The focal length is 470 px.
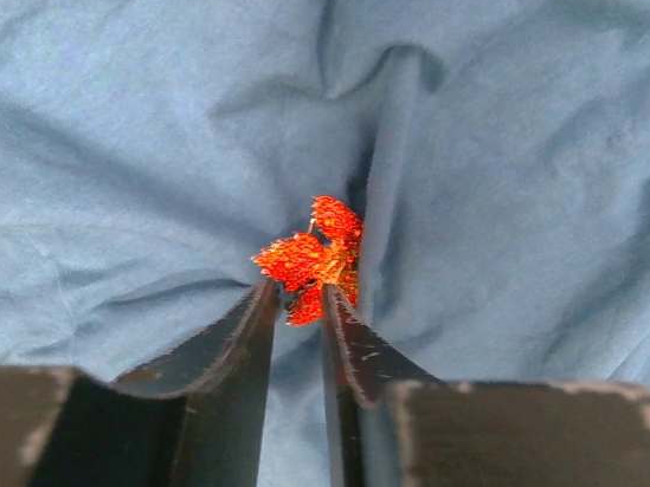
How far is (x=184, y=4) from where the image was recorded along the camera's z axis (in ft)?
0.47

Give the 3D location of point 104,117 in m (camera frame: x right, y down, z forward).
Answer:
(-0.074, -0.043, 0.154)

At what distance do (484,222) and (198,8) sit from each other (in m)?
0.12

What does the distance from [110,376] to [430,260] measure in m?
0.13

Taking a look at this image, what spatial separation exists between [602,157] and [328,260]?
0.10 m

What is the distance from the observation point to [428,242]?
0.545 ft

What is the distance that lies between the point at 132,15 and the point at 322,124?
0.07 m

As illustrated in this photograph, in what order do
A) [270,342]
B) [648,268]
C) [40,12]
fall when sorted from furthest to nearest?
[648,268]
[40,12]
[270,342]

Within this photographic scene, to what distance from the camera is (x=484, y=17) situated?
0.465 feet

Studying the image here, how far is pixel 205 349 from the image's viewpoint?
0.09 metres

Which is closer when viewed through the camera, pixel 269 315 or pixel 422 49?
pixel 269 315

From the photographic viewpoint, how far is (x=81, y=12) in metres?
0.14

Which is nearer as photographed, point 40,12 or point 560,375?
point 40,12

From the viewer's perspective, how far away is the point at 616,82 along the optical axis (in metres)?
0.15

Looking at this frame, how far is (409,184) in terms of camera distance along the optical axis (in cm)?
16.1

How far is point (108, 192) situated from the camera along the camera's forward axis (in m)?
0.16

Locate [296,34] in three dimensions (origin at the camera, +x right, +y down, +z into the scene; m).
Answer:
(-0.009, -0.066, 0.144)

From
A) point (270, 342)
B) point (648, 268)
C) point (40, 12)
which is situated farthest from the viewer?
point (648, 268)

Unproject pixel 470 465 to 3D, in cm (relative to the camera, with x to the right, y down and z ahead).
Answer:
(1.0, 1.5, 3.1)

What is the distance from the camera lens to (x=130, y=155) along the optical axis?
157 millimetres

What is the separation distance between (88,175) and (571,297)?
0.583 feet

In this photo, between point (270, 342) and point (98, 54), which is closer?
point (270, 342)

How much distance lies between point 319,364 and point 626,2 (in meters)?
0.14
